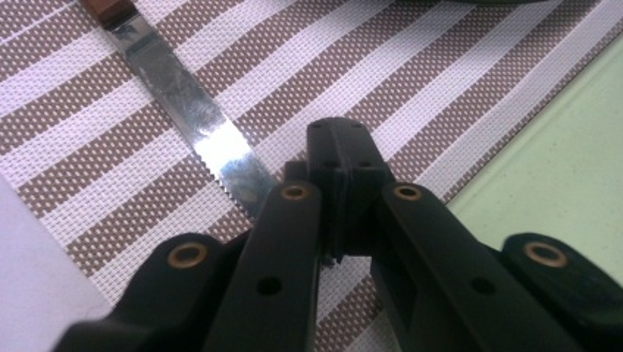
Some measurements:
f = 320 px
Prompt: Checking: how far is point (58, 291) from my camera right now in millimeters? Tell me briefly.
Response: Depth: 92 millimeters.

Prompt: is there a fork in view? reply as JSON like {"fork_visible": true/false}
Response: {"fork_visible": false}

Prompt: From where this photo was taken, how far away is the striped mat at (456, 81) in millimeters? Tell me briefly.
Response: Around 121 millimeters.

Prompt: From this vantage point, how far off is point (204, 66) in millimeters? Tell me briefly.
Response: Close to 111 millimeters.

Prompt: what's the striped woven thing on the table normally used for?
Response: protecting the table at meals

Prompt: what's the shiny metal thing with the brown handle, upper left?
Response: It's a knife with a serrated edge.

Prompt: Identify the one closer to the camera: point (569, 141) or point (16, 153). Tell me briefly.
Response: Point (16, 153), I think.

